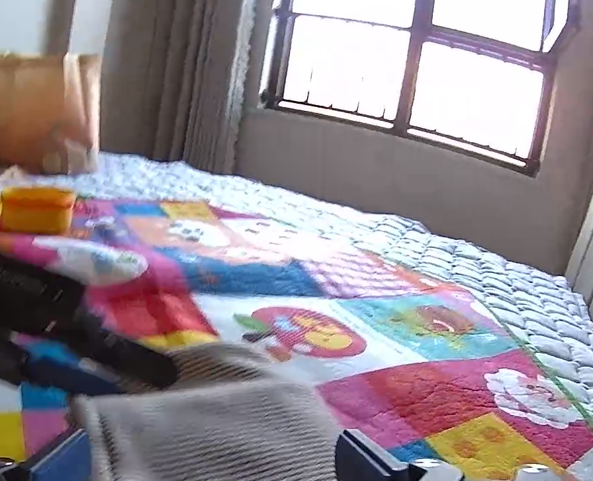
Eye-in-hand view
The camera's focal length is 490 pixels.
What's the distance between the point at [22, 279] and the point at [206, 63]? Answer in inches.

89.6 in

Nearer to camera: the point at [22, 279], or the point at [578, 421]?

the point at [22, 279]

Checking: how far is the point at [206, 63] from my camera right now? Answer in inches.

87.8 in

